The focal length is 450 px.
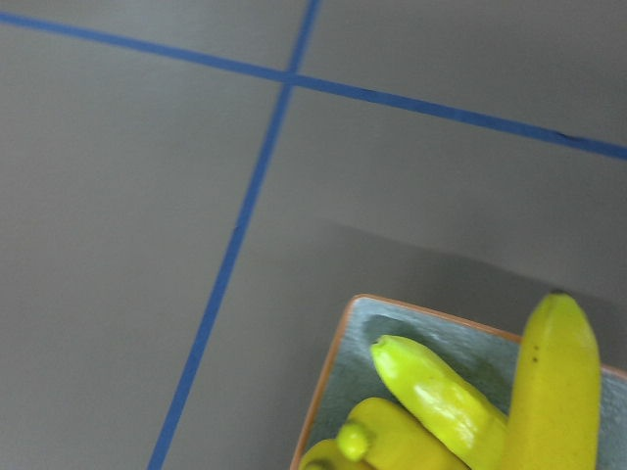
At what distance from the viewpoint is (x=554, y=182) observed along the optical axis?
1.095 feet

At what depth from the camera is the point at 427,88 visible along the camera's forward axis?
0.361m

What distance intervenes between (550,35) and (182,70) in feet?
0.989

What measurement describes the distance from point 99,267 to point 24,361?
0.093 m

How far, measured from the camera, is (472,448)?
9.42 inches

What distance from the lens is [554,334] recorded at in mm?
216

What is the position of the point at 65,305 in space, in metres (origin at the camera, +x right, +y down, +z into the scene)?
(-0.198, 0.055, 0.362)

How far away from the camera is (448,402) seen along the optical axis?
244 mm

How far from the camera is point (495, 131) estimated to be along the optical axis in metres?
0.347

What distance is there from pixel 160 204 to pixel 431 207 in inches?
8.47

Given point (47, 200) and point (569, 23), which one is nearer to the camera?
point (569, 23)

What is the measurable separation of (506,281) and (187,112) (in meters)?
0.286

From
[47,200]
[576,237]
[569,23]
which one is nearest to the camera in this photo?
[576,237]

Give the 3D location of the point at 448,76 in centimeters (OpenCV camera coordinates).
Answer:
(10.7, -12.7, 36.0)

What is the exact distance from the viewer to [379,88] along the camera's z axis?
1.200 ft

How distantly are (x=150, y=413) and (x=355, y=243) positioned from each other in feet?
0.649

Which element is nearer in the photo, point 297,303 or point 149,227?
point 297,303

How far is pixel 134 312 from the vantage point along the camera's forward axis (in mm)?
354

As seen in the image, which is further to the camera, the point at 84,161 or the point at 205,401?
the point at 84,161

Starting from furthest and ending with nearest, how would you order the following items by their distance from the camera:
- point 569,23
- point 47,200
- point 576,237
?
point 47,200 → point 569,23 → point 576,237

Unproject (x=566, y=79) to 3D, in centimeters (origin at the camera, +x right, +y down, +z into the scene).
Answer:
(19.4, -12.1, 34.8)

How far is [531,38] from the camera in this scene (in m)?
0.358

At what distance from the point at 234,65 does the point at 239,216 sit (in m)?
0.134
